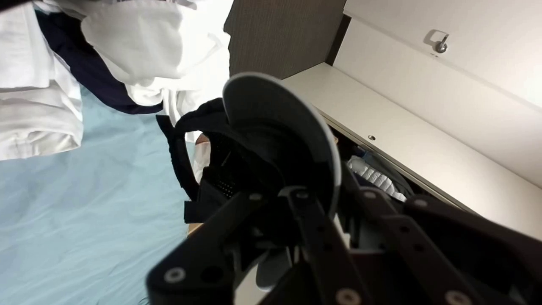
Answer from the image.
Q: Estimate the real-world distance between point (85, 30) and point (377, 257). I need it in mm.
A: 412 mm
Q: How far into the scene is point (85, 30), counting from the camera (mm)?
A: 368 mm
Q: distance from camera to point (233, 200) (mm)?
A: 123 mm
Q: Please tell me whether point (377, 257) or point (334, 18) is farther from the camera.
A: point (334, 18)
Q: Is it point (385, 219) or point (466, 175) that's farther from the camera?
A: point (466, 175)
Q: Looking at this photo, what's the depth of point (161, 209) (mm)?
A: 956 mm
